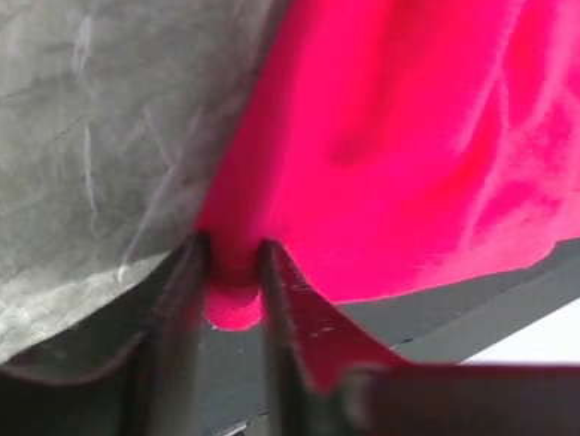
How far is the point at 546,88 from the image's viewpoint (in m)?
0.165

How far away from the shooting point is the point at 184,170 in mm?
136

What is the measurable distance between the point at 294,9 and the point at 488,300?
19.4 centimetres

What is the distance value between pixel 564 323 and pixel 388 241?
0.228 metres

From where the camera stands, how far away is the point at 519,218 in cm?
19.3

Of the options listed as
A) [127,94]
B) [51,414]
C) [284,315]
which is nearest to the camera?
[51,414]

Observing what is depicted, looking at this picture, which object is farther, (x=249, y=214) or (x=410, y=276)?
(x=410, y=276)

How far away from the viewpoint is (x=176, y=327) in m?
0.094

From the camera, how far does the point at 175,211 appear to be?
0.144 m

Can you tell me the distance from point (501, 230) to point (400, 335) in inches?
2.98

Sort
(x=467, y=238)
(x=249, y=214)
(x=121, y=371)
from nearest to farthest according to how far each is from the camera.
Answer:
1. (x=121, y=371)
2. (x=249, y=214)
3. (x=467, y=238)

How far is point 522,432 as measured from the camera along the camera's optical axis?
0.107 feet

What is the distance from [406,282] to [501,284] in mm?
99

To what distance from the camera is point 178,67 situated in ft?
0.383

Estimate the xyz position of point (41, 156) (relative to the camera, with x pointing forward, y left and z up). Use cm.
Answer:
(11.5, 5.0, 1.2)

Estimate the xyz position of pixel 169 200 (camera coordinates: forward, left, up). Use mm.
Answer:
(141, 29, 4)

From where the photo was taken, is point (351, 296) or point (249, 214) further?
point (351, 296)

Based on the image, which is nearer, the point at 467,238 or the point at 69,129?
the point at 69,129

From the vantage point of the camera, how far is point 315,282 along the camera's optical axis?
0.555ft

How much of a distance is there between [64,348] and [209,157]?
0.227 feet

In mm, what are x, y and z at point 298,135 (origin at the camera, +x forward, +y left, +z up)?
(132, -2, 19)

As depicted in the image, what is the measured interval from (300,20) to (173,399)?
77 millimetres

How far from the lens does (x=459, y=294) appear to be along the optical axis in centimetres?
25.2
